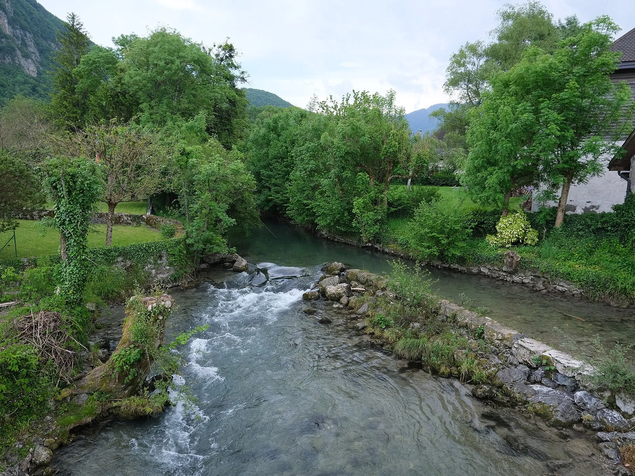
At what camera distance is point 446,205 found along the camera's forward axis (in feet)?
81.6

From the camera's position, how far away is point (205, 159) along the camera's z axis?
2133cm

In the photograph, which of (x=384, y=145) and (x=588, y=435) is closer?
(x=588, y=435)

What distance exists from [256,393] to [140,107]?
92.1 feet

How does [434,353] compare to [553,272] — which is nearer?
[434,353]

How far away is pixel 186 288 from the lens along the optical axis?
17.7 metres

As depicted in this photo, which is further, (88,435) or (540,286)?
(540,286)

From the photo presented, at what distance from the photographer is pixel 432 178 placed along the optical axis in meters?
34.8

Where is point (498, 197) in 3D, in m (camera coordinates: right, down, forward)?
(10.15, -2.27, 19.96)

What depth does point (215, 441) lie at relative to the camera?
26.6 feet

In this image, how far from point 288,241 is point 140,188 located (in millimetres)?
13291

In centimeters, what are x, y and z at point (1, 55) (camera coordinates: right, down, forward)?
(-6451, -3728, 7150)

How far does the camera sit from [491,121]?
1971 centimetres

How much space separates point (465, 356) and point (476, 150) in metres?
13.5

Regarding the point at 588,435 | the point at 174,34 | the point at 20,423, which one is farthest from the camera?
the point at 174,34

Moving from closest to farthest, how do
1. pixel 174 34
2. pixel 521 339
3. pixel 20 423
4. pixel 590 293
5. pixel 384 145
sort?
pixel 20 423 < pixel 521 339 < pixel 590 293 < pixel 384 145 < pixel 174 34

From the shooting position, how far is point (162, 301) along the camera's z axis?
996 cm

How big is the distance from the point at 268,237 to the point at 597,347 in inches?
949

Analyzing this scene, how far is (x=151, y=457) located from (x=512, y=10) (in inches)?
1676

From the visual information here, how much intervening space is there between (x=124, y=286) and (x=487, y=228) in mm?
20702

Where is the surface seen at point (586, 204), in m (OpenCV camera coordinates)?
(16.70, -2.06, 22.16)

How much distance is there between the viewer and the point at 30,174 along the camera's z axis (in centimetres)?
1299

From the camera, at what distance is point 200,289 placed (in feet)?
58.5
